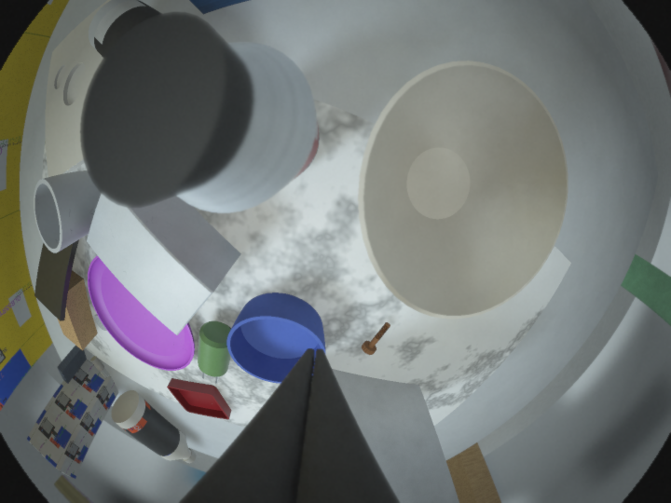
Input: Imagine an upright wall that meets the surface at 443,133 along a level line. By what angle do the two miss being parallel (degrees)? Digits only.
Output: 34
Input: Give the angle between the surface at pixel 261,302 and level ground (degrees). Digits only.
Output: 86
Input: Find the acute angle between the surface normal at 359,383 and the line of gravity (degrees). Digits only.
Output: 90
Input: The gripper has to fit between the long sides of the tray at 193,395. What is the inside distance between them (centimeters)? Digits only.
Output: 5.4
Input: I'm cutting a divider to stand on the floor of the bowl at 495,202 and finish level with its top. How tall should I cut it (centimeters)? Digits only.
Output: 5.4
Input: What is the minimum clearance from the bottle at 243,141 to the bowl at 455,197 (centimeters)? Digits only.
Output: 1.7
